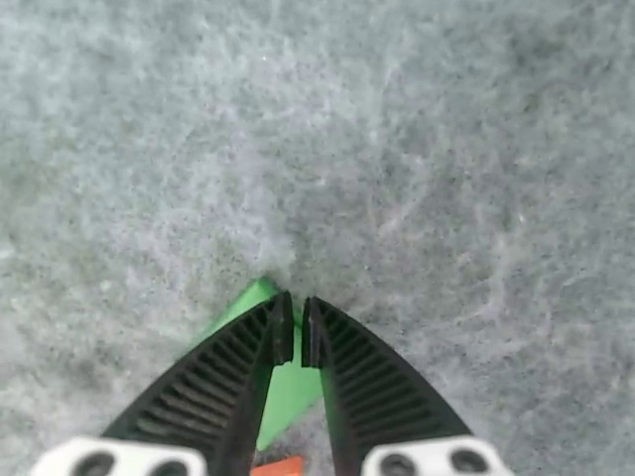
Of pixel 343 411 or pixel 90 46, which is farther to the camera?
pixel 90 46

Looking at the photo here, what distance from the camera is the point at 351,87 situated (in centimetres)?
11.7

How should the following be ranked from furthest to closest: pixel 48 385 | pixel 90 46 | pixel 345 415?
pixel 48 385, pixel 90 46, pixel 345 415

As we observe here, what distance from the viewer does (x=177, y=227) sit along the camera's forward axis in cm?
12.3

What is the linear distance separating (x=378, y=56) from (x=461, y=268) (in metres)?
0.06

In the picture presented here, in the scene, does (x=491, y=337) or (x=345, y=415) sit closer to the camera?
(x=345, y=415)

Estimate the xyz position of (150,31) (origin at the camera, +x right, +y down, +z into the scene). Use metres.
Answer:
(-0.044, -0.052, 0.113)

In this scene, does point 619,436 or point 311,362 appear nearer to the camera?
point 311,362

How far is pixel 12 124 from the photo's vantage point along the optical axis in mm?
116

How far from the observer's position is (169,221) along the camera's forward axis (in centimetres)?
12.3

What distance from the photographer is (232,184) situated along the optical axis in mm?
121

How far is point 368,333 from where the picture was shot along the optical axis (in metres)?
0.11

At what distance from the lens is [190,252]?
0.12 metres

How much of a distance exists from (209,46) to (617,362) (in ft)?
0.48

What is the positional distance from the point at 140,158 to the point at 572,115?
115 millimetres

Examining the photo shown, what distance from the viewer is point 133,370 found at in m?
0.13

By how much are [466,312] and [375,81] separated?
0.229ft

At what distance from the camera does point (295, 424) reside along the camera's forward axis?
0.14 meters

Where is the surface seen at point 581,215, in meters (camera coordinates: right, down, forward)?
(0.071, -0.006, 0.125)

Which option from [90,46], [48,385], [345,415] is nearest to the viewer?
[345,415]

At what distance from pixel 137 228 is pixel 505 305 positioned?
0.11 metres

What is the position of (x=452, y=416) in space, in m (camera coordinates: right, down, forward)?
(0.024, 0.034, 0.086)

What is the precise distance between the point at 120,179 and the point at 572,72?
0.402 feet
